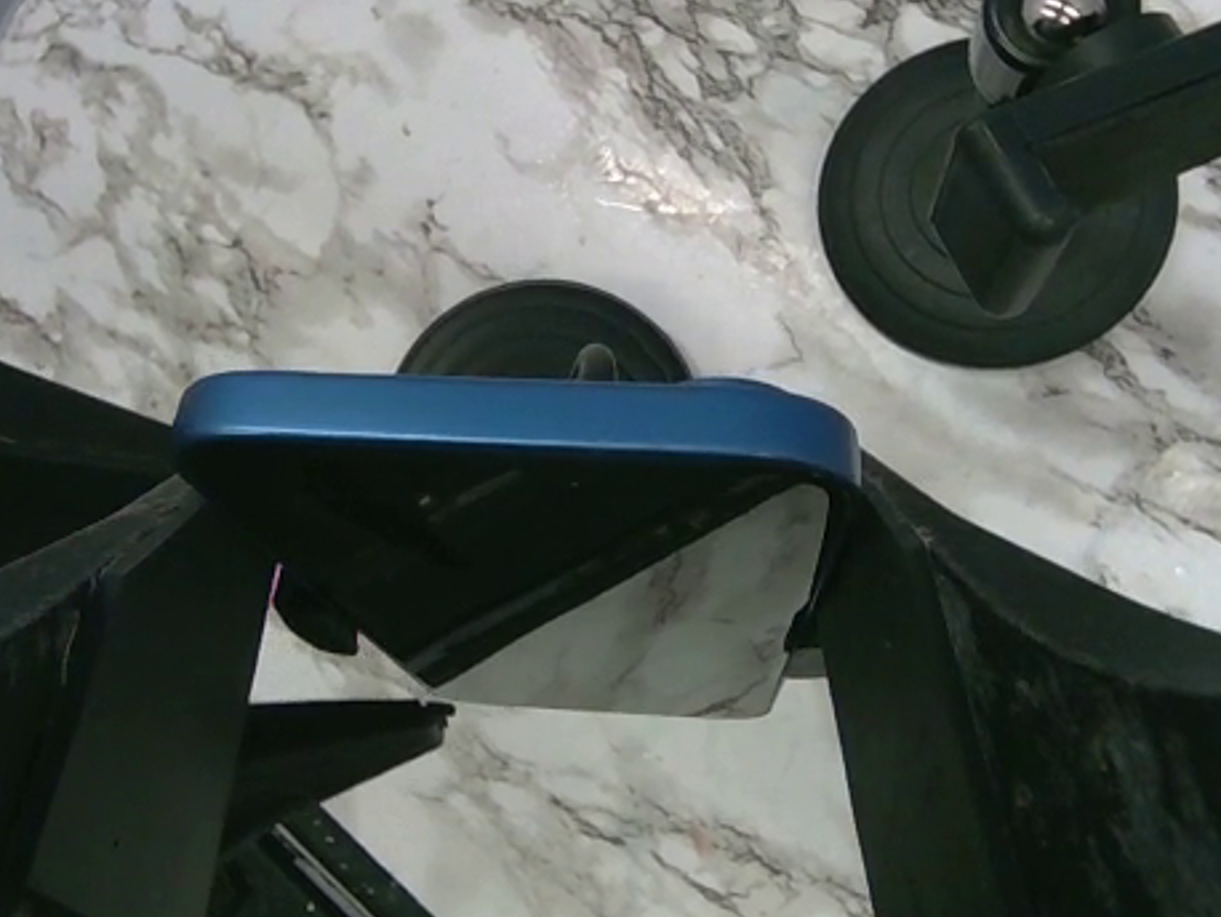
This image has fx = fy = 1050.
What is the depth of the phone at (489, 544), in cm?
12.4
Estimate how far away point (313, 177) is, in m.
0.441
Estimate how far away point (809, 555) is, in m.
0.121
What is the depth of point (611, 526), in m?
0.116
